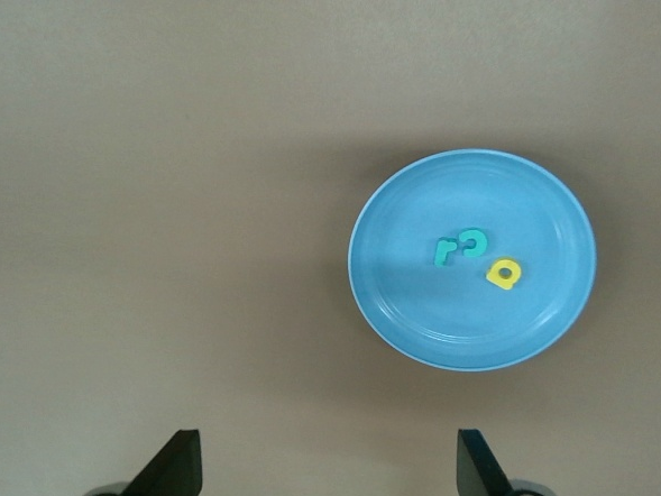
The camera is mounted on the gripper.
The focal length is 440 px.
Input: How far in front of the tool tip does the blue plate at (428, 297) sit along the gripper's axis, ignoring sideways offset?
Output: roughly 231 mm
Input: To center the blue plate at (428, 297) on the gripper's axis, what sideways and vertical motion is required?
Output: right 73 mm, up 21 mm
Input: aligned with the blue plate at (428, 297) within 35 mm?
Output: no
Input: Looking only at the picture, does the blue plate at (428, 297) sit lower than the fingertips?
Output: no
